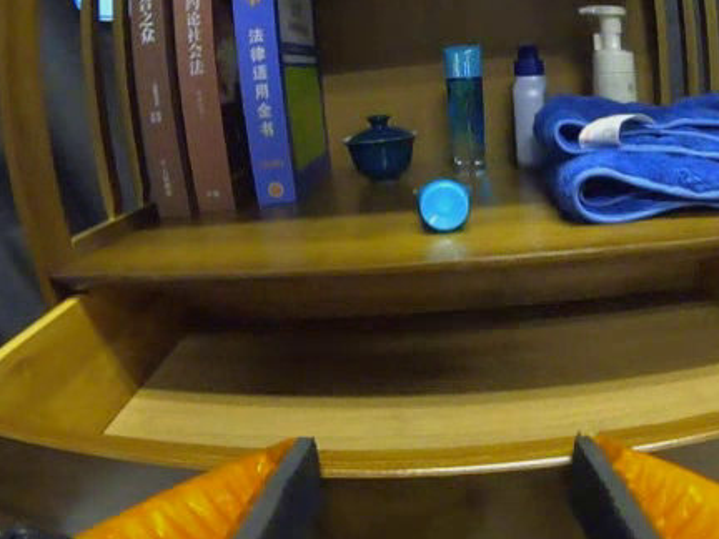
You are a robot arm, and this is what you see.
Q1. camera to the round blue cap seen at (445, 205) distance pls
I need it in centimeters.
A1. Around 35.8 centimeters.

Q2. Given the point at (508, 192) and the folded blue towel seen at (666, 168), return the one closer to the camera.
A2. The nearer one is the folded blue towel seen at (666, 168).

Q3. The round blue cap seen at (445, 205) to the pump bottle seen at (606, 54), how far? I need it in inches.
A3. roughly 11.4 inches

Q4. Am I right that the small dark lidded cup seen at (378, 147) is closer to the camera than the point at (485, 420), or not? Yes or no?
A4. no

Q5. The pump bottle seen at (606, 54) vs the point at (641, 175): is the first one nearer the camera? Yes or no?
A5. no

